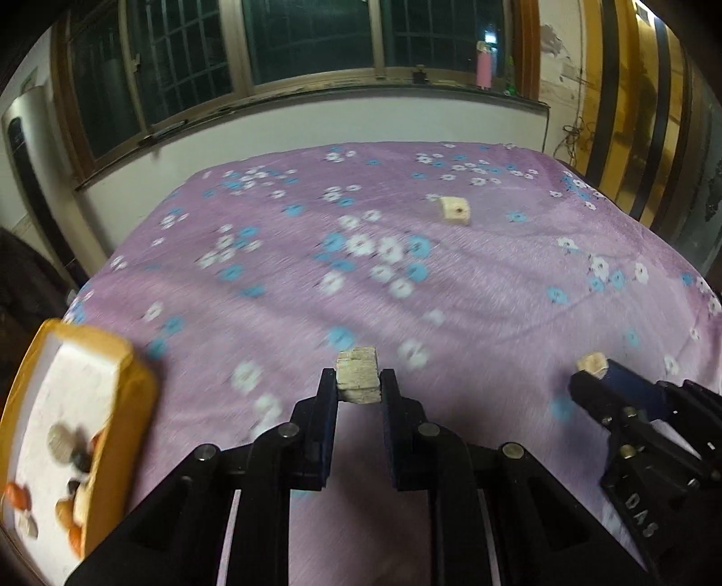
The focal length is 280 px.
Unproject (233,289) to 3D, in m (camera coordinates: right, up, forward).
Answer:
(-0.111, 0.014, 0.232)

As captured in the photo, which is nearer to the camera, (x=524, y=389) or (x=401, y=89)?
(x=524, y=389)

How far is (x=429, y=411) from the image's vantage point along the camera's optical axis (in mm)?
147

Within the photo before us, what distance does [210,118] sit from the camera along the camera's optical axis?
0.879 metres

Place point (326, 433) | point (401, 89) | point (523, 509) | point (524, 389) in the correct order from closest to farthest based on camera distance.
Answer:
1. point (523, 509)
2. point (326, 433)
3. point (524, 389)
4. point (401, 89)

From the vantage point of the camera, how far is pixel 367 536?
0.337ft

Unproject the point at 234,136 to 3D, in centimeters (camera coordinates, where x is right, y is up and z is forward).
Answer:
(-53.4, 72.9, 96.3)

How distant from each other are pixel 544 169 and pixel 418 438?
0.494 metres

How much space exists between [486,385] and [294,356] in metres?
0.125

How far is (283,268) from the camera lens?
242mm

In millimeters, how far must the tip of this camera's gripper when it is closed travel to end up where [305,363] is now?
57

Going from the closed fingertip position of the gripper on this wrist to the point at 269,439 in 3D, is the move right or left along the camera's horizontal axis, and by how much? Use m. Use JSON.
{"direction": "left", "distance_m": 0.025}

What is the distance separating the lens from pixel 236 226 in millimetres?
308

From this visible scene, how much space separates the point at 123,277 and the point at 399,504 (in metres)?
0.379

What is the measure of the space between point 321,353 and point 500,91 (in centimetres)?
123.5

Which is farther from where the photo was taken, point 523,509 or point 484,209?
point 484,209

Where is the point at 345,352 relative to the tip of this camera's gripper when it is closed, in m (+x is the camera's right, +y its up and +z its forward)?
(-0.006, 0.012, 0.003)

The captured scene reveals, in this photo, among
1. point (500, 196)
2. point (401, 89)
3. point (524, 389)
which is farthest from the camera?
point (401, 89)

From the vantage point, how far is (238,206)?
0.337 metres

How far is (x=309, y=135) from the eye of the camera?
989mm

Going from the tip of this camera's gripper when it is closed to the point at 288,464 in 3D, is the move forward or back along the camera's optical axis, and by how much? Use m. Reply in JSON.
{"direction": "back", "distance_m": 0.066}

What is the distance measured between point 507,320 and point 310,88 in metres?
1.154

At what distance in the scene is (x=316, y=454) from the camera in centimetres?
6.8

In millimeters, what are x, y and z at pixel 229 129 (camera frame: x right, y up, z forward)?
(-553, 757, 936)

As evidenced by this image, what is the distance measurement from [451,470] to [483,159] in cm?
48.0

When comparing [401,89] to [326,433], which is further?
[401,89]

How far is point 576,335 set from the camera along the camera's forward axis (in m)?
0.167
